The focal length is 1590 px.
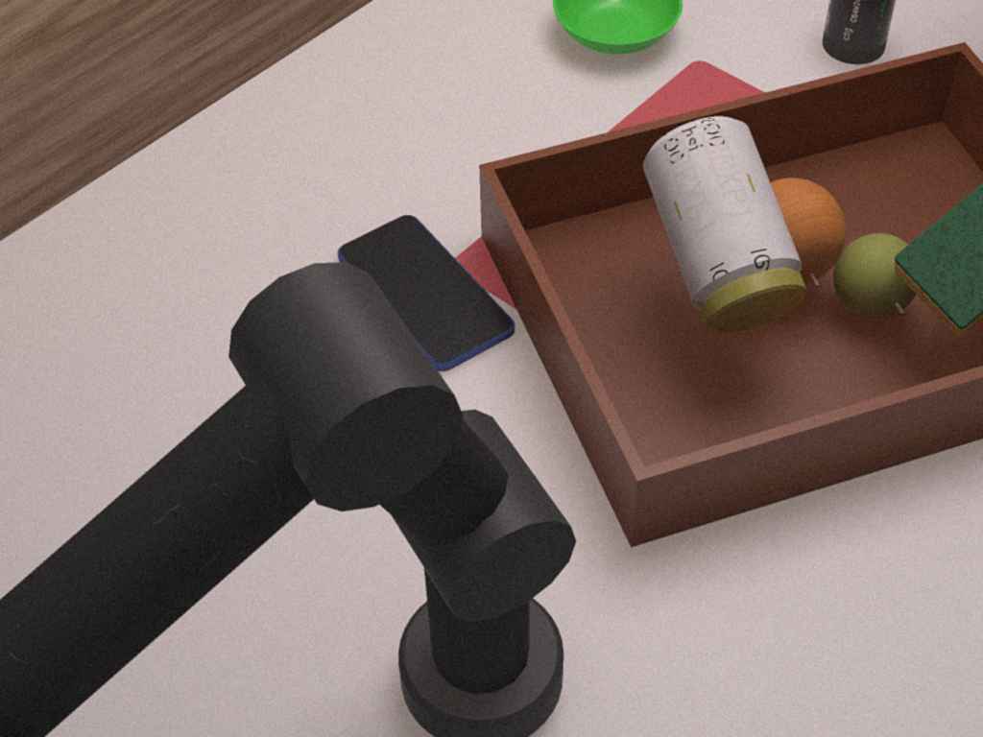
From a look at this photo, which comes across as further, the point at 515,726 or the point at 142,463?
the point at 142,463

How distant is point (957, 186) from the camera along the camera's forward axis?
1236mm

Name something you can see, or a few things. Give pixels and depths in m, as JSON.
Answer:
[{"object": "bowl", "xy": [617, 22], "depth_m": 1.371}, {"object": "jar", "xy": [725, 225], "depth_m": 1.039}]

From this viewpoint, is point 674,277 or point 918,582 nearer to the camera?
point 918,582

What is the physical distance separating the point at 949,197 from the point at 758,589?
0.40 meters

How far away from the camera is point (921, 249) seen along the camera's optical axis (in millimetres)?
1076

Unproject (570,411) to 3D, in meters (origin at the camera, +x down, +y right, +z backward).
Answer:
(0.029, 0.054, -1.092)

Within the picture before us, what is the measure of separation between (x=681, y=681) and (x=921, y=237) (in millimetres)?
347

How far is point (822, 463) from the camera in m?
1.04

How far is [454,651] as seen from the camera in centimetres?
89.9

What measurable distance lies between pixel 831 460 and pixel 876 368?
0.379ft

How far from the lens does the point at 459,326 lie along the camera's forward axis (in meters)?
1.15

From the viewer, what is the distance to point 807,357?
1.13 metres

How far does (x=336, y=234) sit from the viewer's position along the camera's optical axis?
1220 mm

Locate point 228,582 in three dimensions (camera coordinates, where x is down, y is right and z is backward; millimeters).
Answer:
(138, -169, -1023)

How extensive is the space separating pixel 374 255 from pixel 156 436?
217mm

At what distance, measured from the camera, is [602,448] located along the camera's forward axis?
1036 millimetres

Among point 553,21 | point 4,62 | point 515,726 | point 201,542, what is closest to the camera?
point 201,542
